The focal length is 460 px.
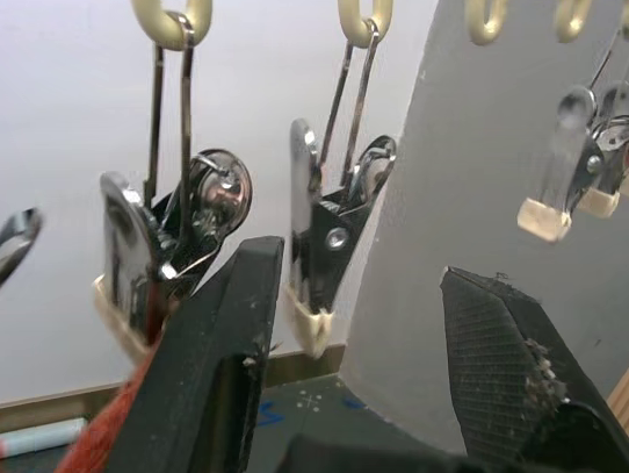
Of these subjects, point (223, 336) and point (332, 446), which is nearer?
point (332, 446)

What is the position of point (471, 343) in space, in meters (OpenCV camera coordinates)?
(0.030, 0.020, 0.085)

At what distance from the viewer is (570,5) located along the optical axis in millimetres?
176

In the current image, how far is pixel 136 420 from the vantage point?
5.6 centimetres

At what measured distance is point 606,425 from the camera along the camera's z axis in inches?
2.36

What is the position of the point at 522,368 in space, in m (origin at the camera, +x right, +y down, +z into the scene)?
(0.032, 0.020, 0.069)

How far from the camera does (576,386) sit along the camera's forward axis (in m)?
0.06

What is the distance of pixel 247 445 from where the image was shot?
0.235 feet

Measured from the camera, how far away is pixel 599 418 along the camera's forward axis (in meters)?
0.06

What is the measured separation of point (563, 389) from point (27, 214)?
136 mm

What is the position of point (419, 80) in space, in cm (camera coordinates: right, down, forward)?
(21.2, -31.4, 91.4)

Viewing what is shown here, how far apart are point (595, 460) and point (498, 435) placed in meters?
0.01

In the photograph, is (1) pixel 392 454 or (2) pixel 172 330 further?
(2) pixel 172 330

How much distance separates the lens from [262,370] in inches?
2.67

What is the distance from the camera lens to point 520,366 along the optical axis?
0.07 meters

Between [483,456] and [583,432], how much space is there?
0.059ft

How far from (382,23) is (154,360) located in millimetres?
131

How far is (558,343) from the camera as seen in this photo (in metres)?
0.07

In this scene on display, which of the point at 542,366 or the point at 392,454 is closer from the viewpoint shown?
the point at 392,454

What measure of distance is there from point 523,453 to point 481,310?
2.7cm
